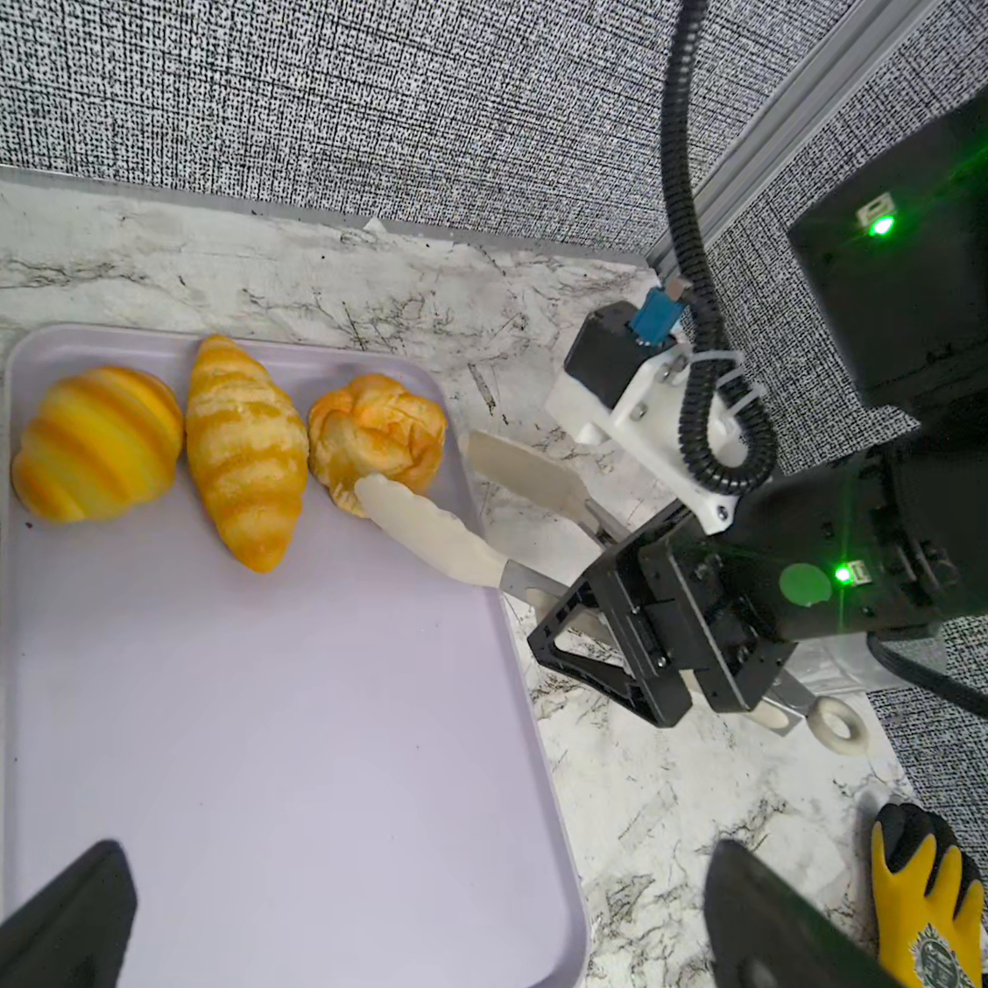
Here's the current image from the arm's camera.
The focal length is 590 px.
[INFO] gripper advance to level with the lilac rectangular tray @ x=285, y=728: 17 cm.
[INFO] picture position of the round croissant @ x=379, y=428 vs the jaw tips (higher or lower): Higher.
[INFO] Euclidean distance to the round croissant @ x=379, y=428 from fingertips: 28 cm.
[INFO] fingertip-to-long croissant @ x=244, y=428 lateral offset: 9 cm left.
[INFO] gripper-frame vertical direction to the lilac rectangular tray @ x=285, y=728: Down.
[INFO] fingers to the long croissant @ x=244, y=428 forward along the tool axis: 24 cm.
